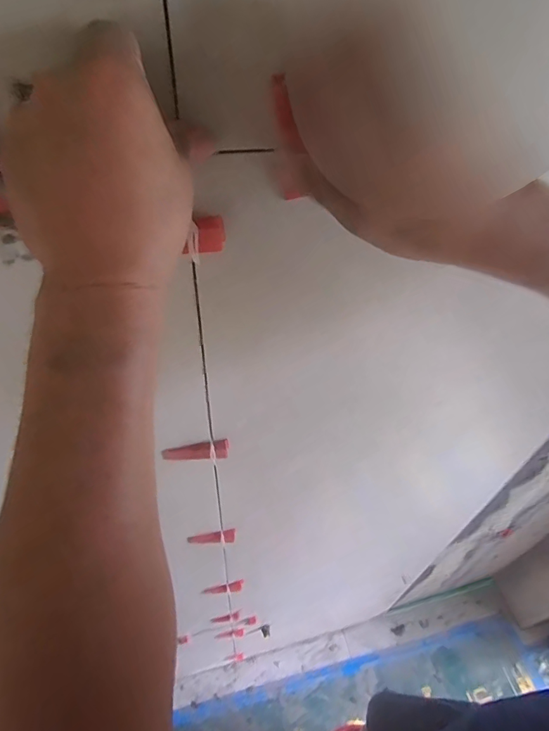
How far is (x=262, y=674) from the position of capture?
1.445 m

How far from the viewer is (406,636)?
1530 millimetres

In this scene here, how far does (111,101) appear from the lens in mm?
162

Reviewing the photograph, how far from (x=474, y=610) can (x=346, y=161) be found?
1.896 metres

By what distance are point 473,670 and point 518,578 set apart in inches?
15.13

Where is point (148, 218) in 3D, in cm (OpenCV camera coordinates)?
(-5.5, -6.4, 17.7)

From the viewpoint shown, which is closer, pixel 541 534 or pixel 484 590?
pixel 541 534

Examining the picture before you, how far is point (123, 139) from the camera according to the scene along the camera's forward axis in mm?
166

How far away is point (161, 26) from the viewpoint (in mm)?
208

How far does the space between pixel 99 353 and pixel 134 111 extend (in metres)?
0.101

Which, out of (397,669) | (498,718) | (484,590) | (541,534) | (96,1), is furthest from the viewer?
(484,590)

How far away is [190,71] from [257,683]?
1.745 meters

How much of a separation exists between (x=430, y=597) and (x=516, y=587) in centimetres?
34.8

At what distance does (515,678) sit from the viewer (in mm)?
1506

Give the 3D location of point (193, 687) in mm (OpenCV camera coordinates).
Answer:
(-277, 1103, 1385)

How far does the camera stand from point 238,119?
231 millimetres

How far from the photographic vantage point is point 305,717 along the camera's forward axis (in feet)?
4.375

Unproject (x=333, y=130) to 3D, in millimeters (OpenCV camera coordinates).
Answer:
(32, -126, 217)

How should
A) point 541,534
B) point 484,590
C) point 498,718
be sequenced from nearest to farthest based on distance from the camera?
1. point 498,718
2. point 541,534
3. point 484,590

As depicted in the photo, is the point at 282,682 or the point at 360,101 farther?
the point at 282,682

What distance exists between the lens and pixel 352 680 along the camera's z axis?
144.3cm

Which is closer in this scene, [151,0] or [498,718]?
[151,0]

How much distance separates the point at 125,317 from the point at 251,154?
13.6 cm
